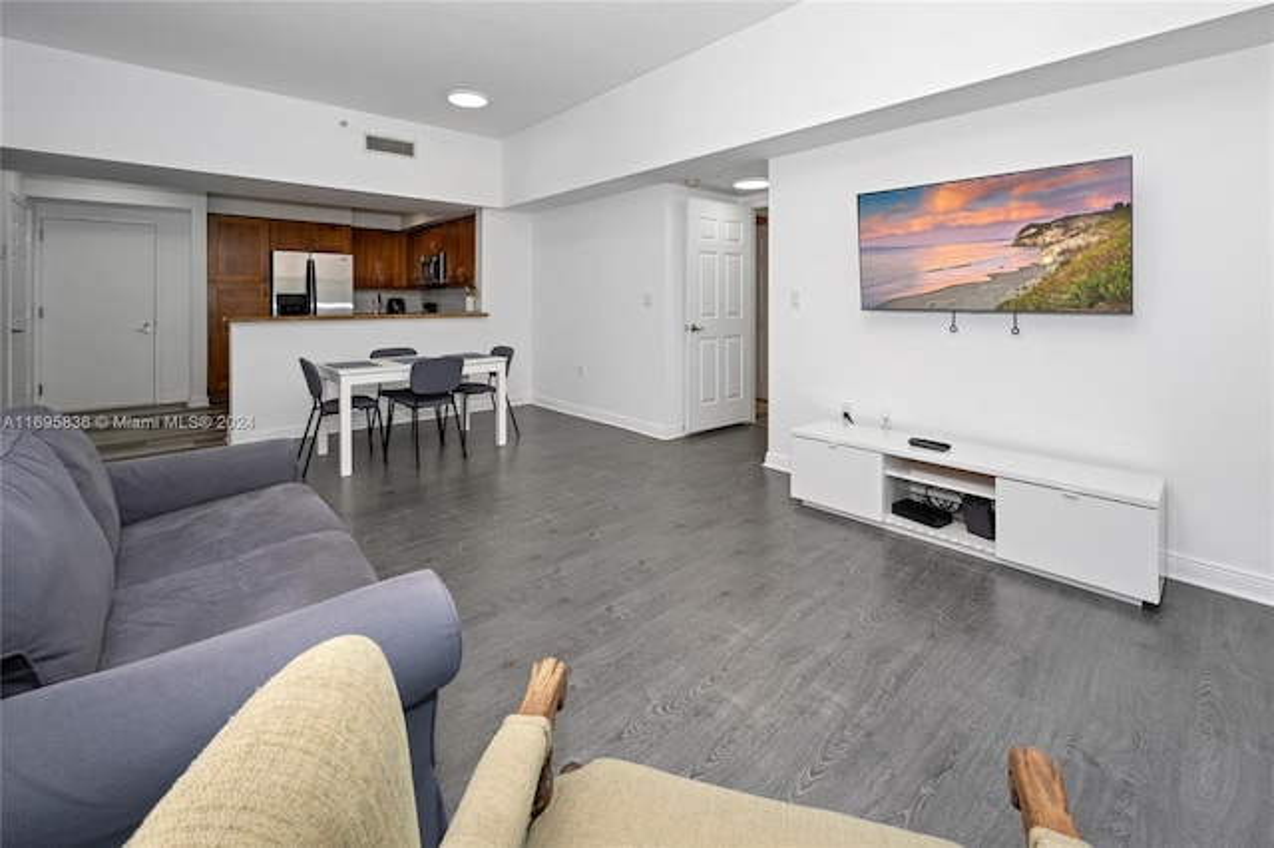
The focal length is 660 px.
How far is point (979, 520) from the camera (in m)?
3.303
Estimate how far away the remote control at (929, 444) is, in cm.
360.7
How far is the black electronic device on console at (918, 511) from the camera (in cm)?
353.7
